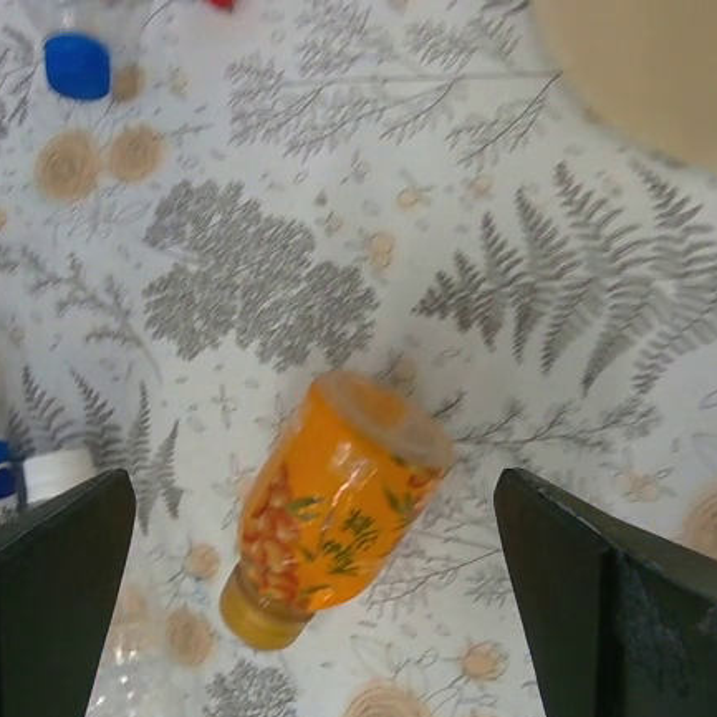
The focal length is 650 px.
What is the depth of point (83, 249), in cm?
34.2
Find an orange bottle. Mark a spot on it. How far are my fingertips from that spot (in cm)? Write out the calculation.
Where the fingertips would meet: pixel (310, 489), depth ≈ 14.9 cm
Orange bottle: pixel (356, 464), depth ≈ 22.7 cm
Forward = object depth − fingertip depth = 22.7 − 14.9 = 7.8 cm
Right of the fingertips ≈ 1.5 cm
Down from the fingertips ≈ 0.2 cm
Straight-line distance = √(forward² + right² + down²) = √(7.8² + 1.5² + 0.2²) = 7.9 cm
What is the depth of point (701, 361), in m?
0.265
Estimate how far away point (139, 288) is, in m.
0.333
